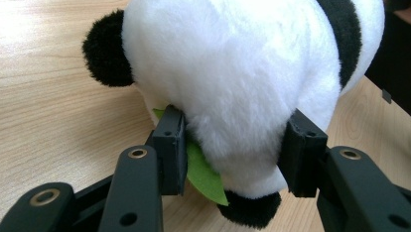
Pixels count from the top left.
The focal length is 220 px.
Query: Camera distance of the point at <304, 18>? No need to be exact.
Result: 10 centimeters
Query: Range to the green felt leaf at <205, 175>? No need to be exact.
Result: 9 centimeters
Query: Checking: how far is the point at <227, 24> from my camera right now? No need to be exact.
Result: 8 centimeters
Query: Which of the point at <11, 17> and the point at <255, 140> is at the front, depth-wise?
Result: the point at <255, 140>
